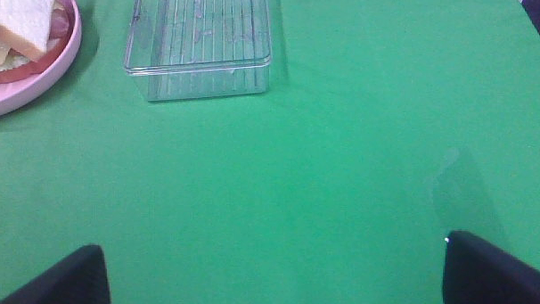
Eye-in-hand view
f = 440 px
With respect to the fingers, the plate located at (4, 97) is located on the left.
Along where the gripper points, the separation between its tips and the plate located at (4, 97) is 30.0 centimeters.
